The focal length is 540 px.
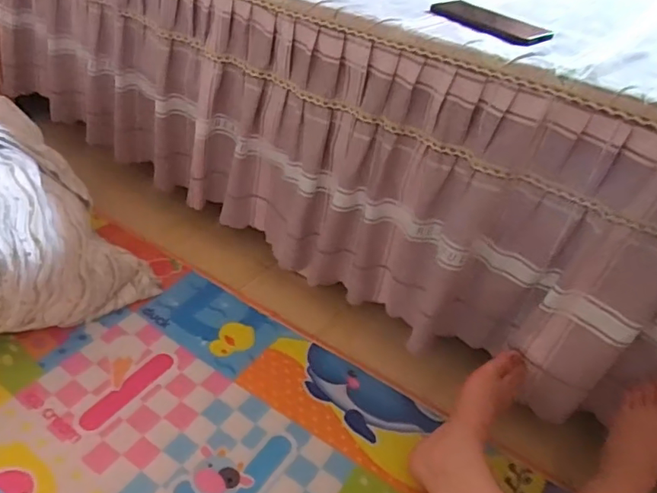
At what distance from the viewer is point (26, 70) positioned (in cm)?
118.3

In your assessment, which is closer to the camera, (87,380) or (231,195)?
(87,380)

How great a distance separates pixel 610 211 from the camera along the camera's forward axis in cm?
61.4

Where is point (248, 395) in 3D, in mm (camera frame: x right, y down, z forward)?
(-117, 218, 784)

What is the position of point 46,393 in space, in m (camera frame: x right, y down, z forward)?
(-0.395, 0.206, 0.739)

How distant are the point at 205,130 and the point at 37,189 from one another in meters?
0.309

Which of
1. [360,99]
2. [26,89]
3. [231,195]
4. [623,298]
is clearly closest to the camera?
[623,298]

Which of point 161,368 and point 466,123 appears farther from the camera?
point 161,368

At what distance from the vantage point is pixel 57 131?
3.761 ft

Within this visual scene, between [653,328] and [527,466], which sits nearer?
[653,328]

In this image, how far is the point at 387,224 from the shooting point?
0.849 metres

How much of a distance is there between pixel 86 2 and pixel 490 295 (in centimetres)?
90.5

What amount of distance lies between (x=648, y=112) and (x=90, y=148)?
101.2cm

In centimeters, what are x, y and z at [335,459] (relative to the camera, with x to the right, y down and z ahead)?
(0.9, 28.8, 73.0)

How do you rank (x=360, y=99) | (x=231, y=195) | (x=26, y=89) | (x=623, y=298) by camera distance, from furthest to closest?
(x=26, y=89), (x=231, y=195), (x=360, y=99), (x=623, y=298)

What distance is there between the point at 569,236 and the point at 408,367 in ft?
0.982

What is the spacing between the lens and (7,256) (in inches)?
25.96

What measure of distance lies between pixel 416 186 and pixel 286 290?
345 millimetres

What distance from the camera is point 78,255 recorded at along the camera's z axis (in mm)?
760

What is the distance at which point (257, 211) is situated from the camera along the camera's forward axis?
95.6 cm

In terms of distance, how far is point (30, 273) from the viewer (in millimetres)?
696

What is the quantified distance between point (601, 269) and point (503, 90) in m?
0.242

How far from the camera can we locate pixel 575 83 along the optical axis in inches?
23.91
